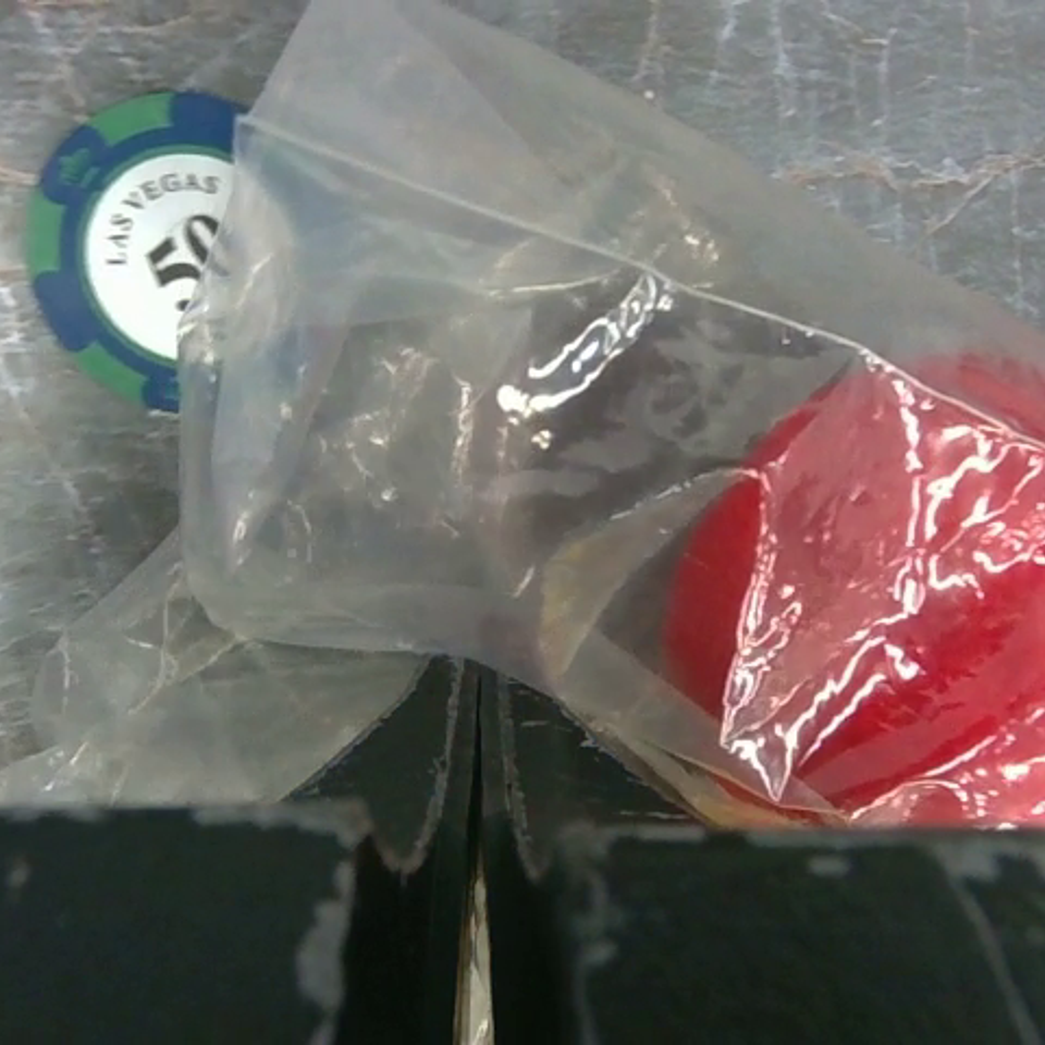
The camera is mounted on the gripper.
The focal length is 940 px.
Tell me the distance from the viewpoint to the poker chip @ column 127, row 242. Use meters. 0.117 m
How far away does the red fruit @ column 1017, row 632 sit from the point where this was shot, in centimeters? 12.4 cm
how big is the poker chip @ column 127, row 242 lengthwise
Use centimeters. 3.5 cm
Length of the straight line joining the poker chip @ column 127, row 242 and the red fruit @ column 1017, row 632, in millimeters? 125 mm
